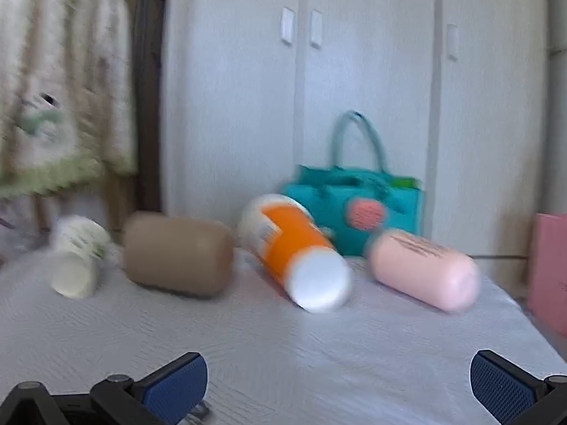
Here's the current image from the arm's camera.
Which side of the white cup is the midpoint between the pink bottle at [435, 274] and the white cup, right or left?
right
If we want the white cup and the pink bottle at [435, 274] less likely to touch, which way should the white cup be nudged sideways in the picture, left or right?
left
